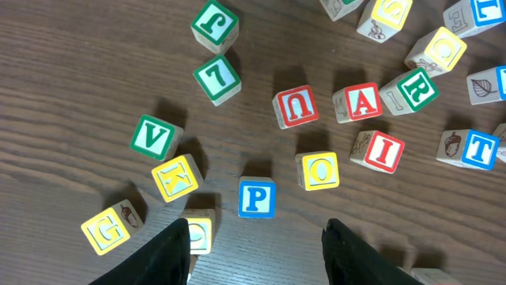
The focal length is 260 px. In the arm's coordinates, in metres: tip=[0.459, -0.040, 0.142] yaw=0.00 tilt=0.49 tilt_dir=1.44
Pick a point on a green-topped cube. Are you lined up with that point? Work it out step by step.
Green-topped cube: at (218, 79)
Spot straight below the gripper: (242, 188)
Error right in the image ≈ -0.022 m
Error up in the image ≈ 0.089 m
Image right, in the arm's axes = (cos(yaw), sin(yaw)) = (cos(0.00), sin(0.00)) = (1.000, 0.000)
Image up, in the arm's axes = (-sin(yaw), cos(yaw)) = (0.000, 1.000)
Move = error right × image right + error up × image up = -0.022 × (1.000, 0.000) + 0.089 × (0.000, 1.000) = (-0.022, 0.089) m
Target = tip + move = (0.459, -0.040) + (-0.022, 0.089) = (0.437, 0.049) m
Distance to move = √((-0.022)² + 0.089²) = 0.092 m
Lined up (within 0.02 m)? 0.092 ≥ 0.02, so no
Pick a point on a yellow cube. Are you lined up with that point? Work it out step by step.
Yellow cube: at (176, 175)
Spot straight below the gripper: (242, 188)
Error right in the image ≈ -0.054 m
Error up in the image ≈ 0.010 m
Image right, in the arm's axes = (cos(yaw), sin(yaw)) = (cos(0.00), sin(0.00)) = (1.000, 0.000)
Image up, in the arm's axes = (-sin(yaw), cos(yaw)) = (0.000, 1.000)
Move = error right × image right + error up × image up = -0.054 × (1.000, 0.000) + 0.010 × (0.000, 1.000) = (-0.054, 0.010) m
Target = tip + move = (0.459, -0.040) + (-0.054, 0.010) = (0.405, -0.030) m
Distance to move = √((-0.054)² + 0.010²) = 0.055 m
Lined up (within 0.02 m)? 0.055 ≥ 0.02, so no
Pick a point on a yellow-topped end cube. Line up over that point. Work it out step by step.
Yellow-topped end cube: at (390, 11)
Spot straight below the gripper: (242, 188)
Error right in the image ≈ 0.125 m
Error up in the image ≈ 0.153 m
Image right, in the arm's axes = (cos(yaw), sin(yaw)) = (cos(0.00), sin(0.00)) = (1.000, 0.000)
Image up, in the arm's axes = (-sin(yaw), cos(yaw)) = (0.000, 1.000)
Move = error right × image right + error up × image up = 0.125 × (1.000, 0.000) + 0.153 × (0.000, 1.000) = (0.125, 0.153) m
Target = tip + move = (0.459, -0.040) + (0.125, 0.153) = (0.584, 0.113) m
Distance to move = √(0.125² + 0.153²) = 0.198 m
Lined up before the move (within 0.02 m)? 0.198 ≥ 0.02, so no
